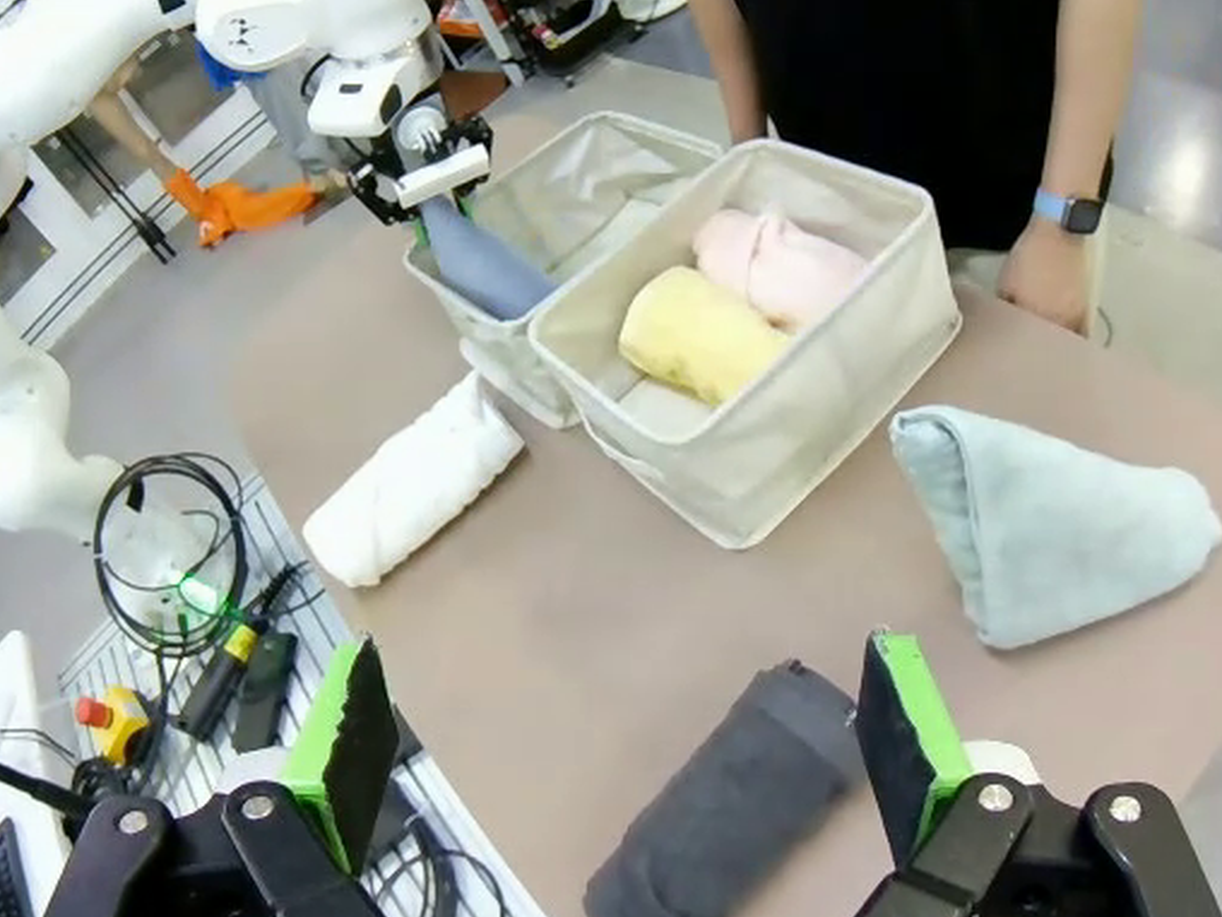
The horizontal direction the pink towel at pixel (x=790, y=273) must move in the image to reach the white towel at pixel (x=436, y=465) is left.
Considering only the image's vertical axis, the way the pink towel at pixel (x=790, y=273) lies from the white towel at pixel (x=436, y=465) is up.
